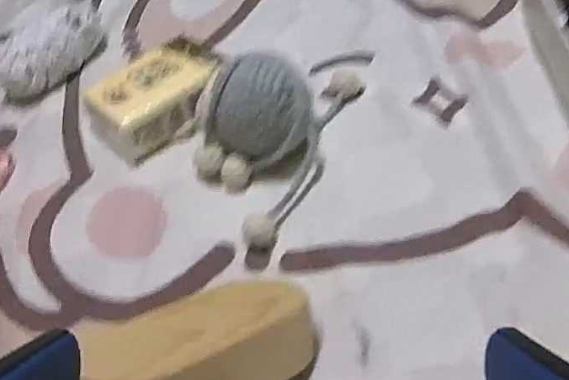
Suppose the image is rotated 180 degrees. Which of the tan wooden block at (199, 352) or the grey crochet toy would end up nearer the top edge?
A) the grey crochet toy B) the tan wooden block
B
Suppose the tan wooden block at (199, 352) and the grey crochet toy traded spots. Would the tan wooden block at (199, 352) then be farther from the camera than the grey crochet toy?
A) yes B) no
A
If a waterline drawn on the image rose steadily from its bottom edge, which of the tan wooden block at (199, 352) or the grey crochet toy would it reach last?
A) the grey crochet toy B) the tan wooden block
A
